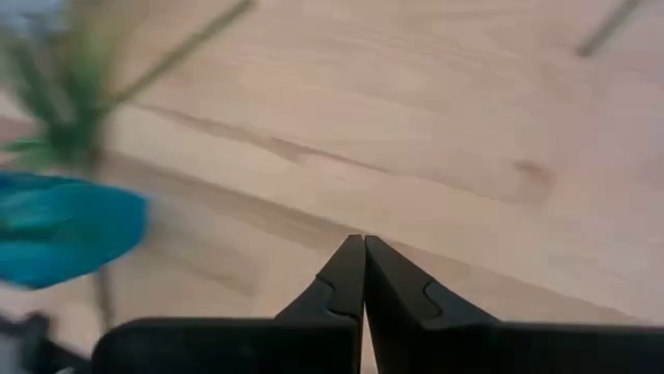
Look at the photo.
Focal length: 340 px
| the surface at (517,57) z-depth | 22cm |
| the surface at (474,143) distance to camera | 23cm |
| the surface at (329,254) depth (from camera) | 25cm |
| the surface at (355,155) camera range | 24cm |
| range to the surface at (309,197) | 25cm |
